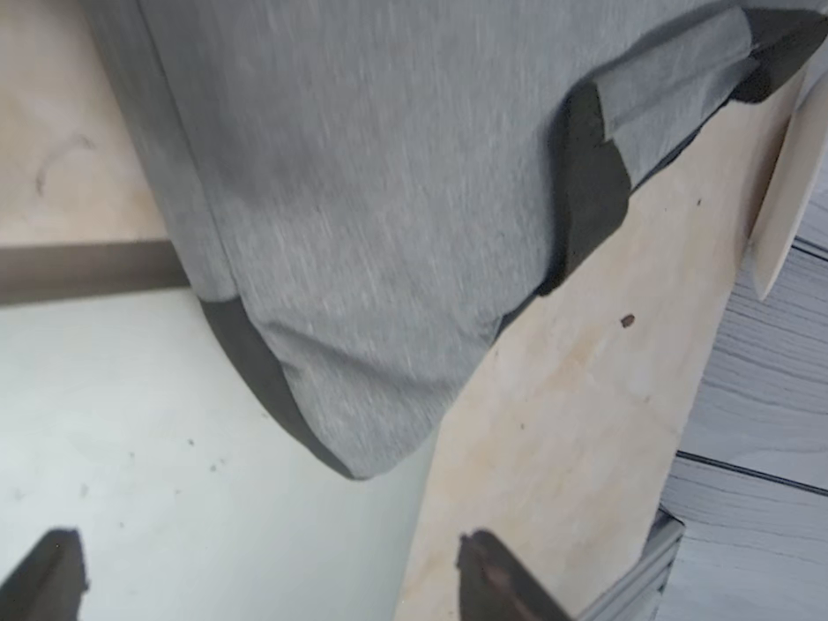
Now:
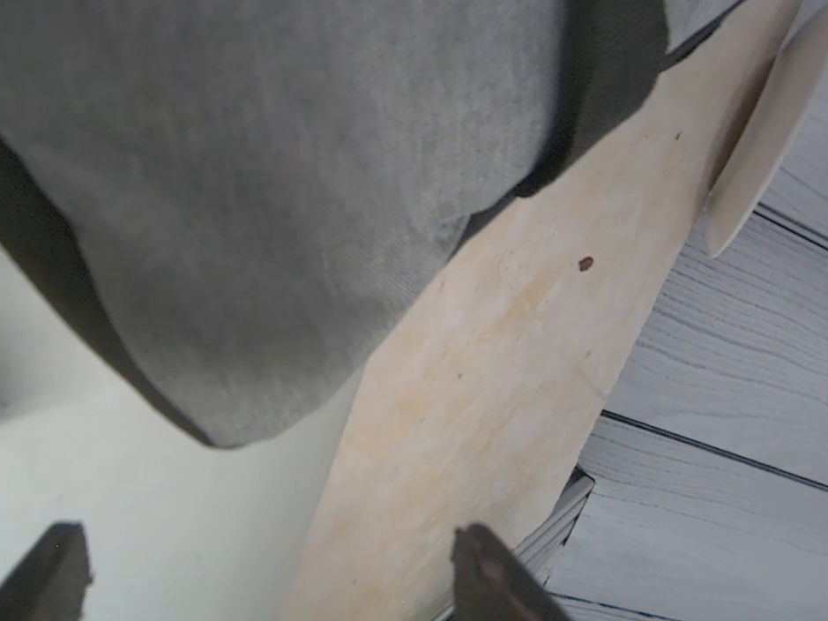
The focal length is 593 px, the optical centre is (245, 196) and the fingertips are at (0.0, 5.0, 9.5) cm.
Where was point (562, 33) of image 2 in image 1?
[550, 189]
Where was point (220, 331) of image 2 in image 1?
[356, 410]
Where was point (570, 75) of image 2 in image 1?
[560, 216]
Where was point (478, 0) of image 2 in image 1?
[486, 189]
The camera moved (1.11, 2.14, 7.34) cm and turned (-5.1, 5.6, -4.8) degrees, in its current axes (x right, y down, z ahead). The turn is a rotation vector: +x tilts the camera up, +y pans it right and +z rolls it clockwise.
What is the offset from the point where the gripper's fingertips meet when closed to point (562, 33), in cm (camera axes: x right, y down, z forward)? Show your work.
Match in image 1: (550, 189)
Lens distortion: small
Without the rotation = (550, 189) rotated by (5.1, -5.6, 4.8) degrees = (483, 160)
Parallax in y = 160 - 33 = 127 px
Pixels from centre = 160 - 196 = -36 px
Depth = (focal length · move down - pixels from centre · move ahead) / parallax = (593 · 2.14 - (-36) · 7.34) / 127 = (1269.02 - (-264.24)) / 127 = 1533.26 / 127 = 12.1 cm
Right of the camera ≈ 6.5 cm
Down from the camera ≈ -3.1 cm
Offset = (right, down, depth) - fingertips = (6.5, -3.1, 12.1) - (0.0, 5.0, 9.5) = (6.5, -8.1, 2.6) cm
Would closing now pinch that exact spot? no
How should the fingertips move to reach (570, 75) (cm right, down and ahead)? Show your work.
Match in image 1: (560, 216)
Lens distortion: small, but non-square pixels can throw off triangulation
Depth by eye ≈ 13.7 cm
Right of the camera ≈ 7.5 cm
Down from the camera ≈ -2.6 cm
Offset = (right, down, depth) - fingertips = (7.5, -2.6, 13.7) - (0.0, 5.0, 9.5) = (7.5, -7.6, 4.2) cm
Would closing now pinch that exact spot? no
